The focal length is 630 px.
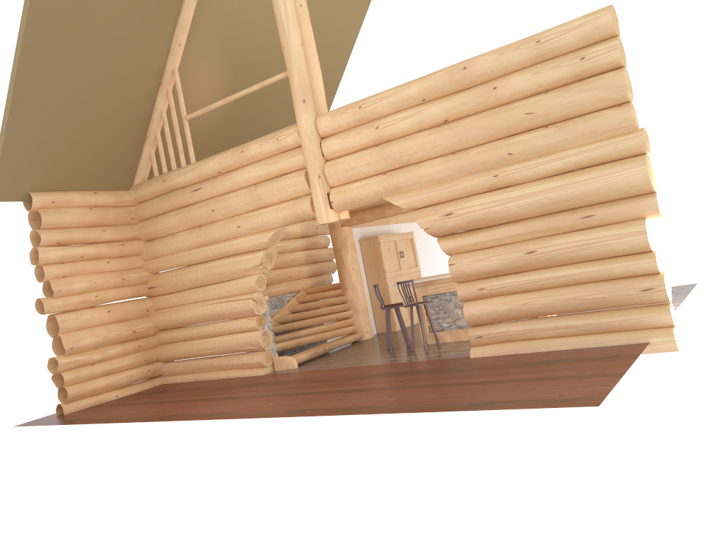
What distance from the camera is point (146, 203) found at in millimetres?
13820

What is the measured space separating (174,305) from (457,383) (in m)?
7.83

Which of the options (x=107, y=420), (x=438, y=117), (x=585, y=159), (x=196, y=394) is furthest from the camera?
(x=196, y=394)

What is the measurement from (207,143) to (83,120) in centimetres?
337

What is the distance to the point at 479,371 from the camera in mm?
8579

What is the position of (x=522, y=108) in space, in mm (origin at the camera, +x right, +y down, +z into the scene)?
(2304, -2335, 8982)

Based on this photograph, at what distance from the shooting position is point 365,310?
15158mm

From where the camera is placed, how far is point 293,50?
11017 millimetres

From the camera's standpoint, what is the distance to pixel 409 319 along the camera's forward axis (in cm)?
1613

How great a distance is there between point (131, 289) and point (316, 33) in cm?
791

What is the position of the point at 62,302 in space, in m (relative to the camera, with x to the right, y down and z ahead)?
(-5.91, 0.61, 12.38)

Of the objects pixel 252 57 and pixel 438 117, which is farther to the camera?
pixel 252 57

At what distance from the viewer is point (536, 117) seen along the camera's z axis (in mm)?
8915

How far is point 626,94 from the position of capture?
27.1 ft

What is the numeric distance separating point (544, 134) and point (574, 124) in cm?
42

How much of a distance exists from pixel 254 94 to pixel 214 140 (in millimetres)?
1531

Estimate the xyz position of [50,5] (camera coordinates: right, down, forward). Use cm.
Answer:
(-530, -453, 1066)

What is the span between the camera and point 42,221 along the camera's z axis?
480 inches

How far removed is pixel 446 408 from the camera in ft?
22.7

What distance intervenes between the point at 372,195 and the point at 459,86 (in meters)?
2.26

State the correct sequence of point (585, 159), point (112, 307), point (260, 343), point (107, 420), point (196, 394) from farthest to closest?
point (112, 307) → point (260, 343) → point (196, 394) → point (107, 420) → point (585, 159)

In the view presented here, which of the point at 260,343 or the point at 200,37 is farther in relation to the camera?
the point at 200,37

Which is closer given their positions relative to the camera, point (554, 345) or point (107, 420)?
point (554, 345)
